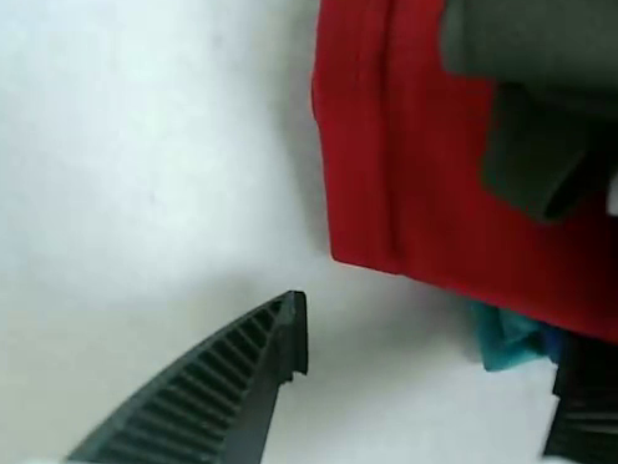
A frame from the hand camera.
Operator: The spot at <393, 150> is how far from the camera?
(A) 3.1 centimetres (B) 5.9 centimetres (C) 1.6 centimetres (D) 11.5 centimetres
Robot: (D)
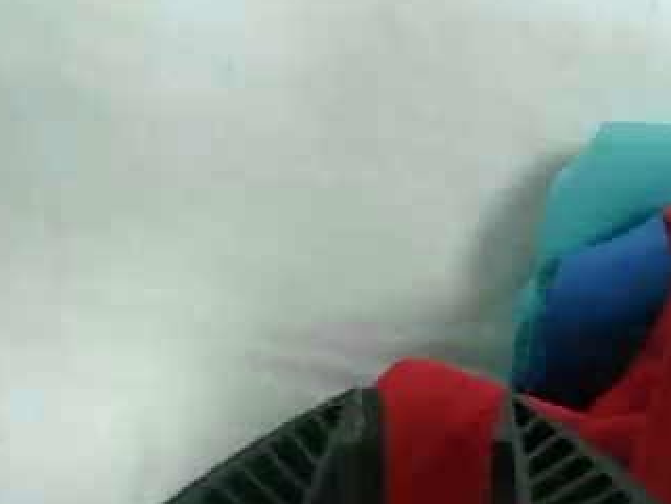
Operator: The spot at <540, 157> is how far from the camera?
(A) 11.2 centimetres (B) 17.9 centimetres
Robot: (B)
